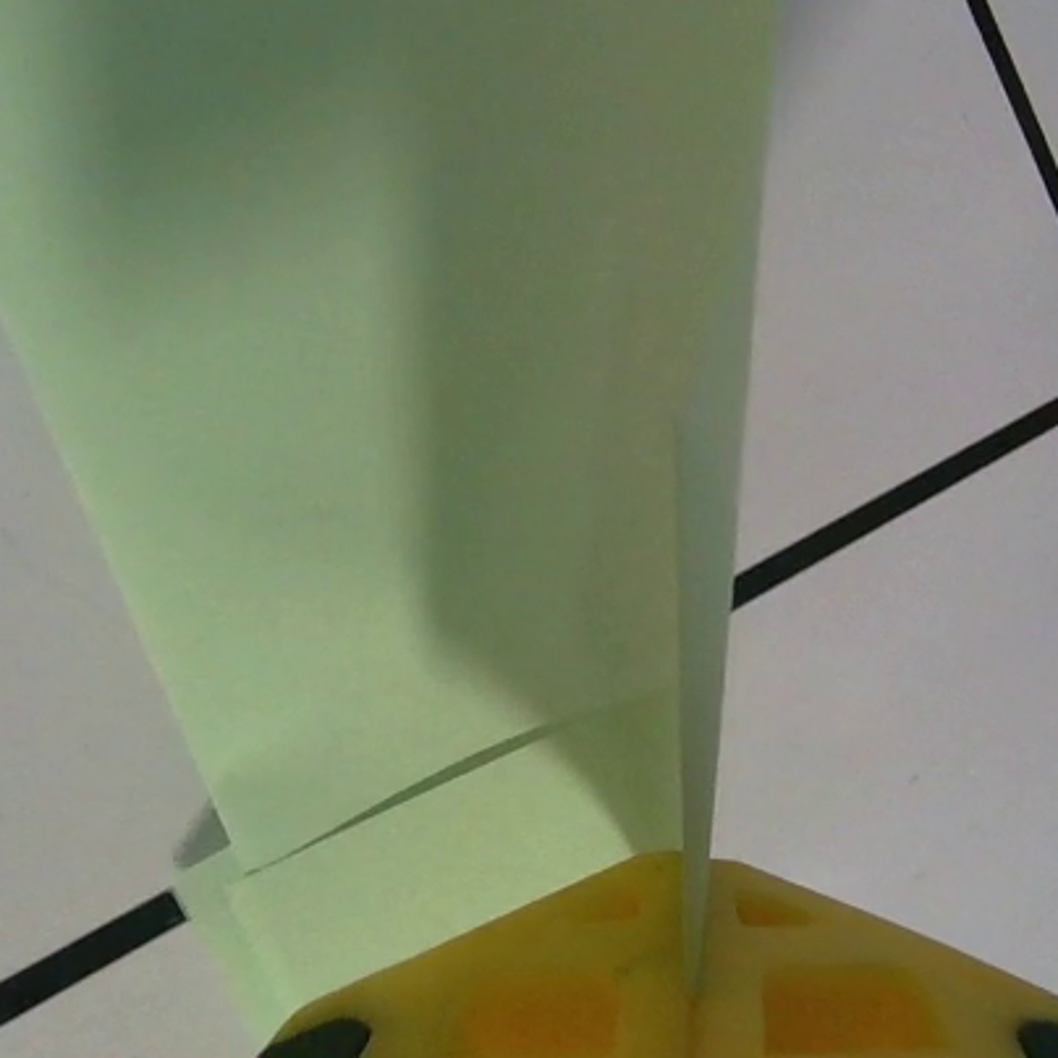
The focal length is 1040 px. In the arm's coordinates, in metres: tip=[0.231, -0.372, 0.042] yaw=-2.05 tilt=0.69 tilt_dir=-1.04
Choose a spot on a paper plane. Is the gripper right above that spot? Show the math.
Paper plane: pixel (407, 373)
Going straight down, the gripper lands at: (562, 846)
Gap right in the picture ≈ -0.020 m
Gap up in the picture ≈ 0.056 m
Picture right, in the arm's axes = (cos(yaw), sin(yaw)) = (cos(-2.05), sin(-2.05)) = (-0.461, -0.887)
Picture up, in the arm's axes = (-sin(yaw), cos(yaw)) = (0.887, -0.461)
Move = gap right × picture right + gap up × picture up = -0.020 × (-0.461, -0.887) + 0.056 × (0.887, -0.461) = (0.059, -0.008) m
New position = tip + move = (0.231, -0.372) + (0.059, -0.008) = (0.290, -0.380) m
Distance to move = √(0.059² + (-0.008)²) = 0.060 m
Lined up (within 0.02 m)? 0.060 ≥ 0.02, so no
